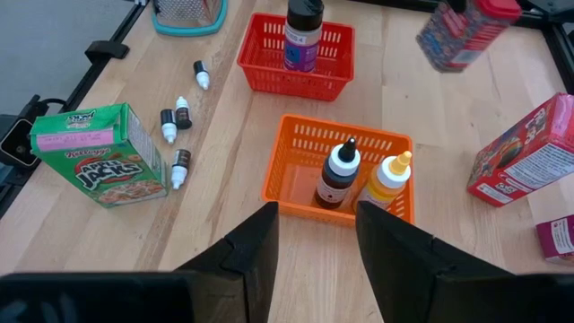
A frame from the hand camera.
**Question:** If this photo were printed and then turned round through a half circle, which side would the green cereal box at (92, 143) be on, right or left?
**Answer:** right

**Question:** If the red carton at (526, 158) were dragged vertically to the bottom of the photo, would the bottom-left quarter contain it?
**Answer:** no

